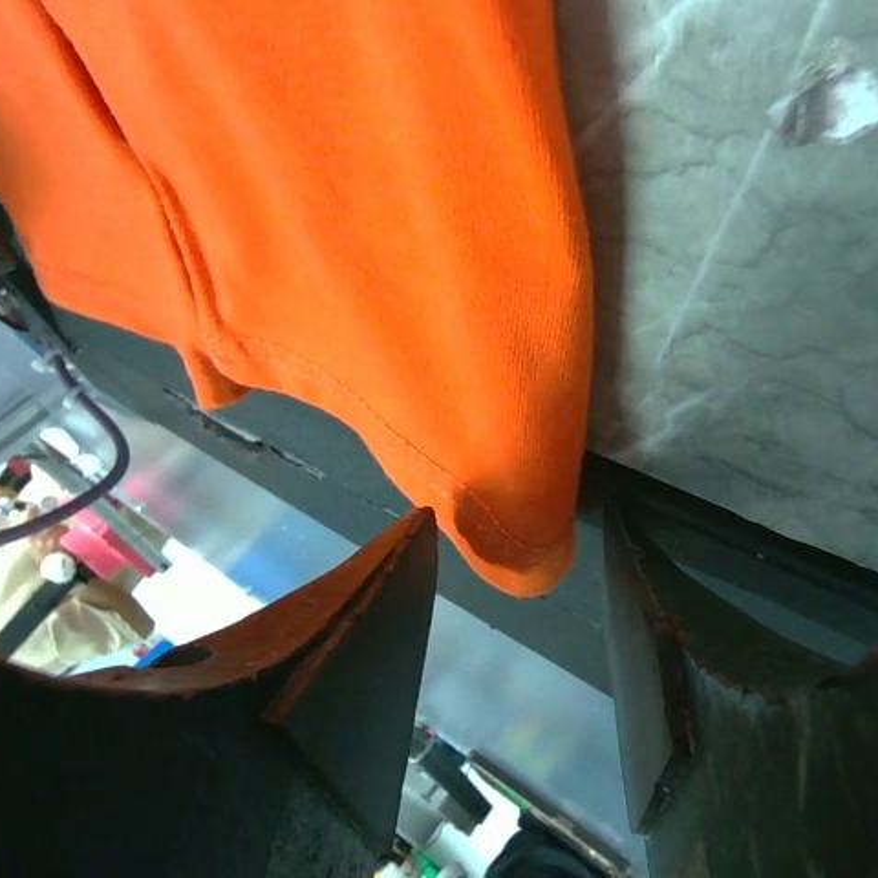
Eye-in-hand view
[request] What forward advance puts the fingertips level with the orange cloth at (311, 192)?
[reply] Approximately 0.027 metres
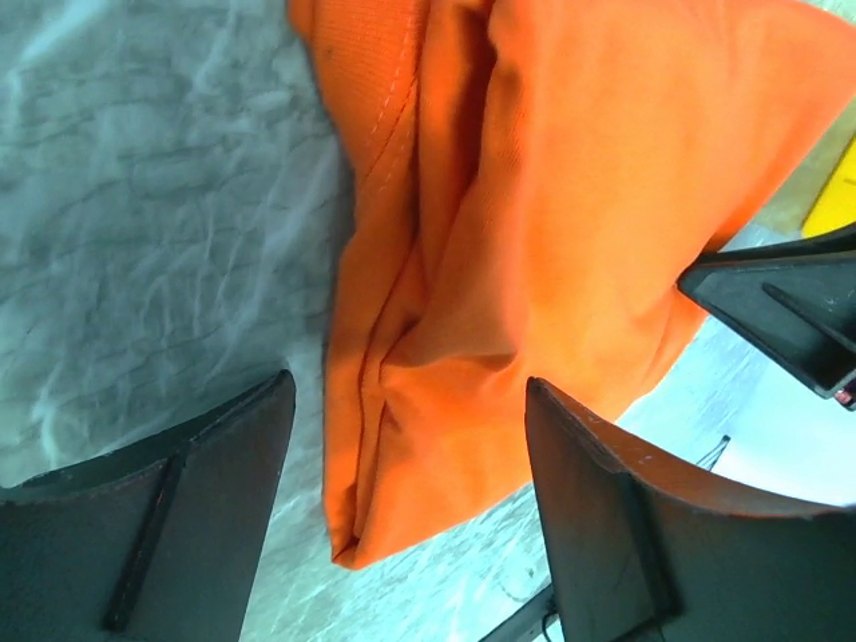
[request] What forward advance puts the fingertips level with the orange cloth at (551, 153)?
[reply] Approximately 0.034 metres
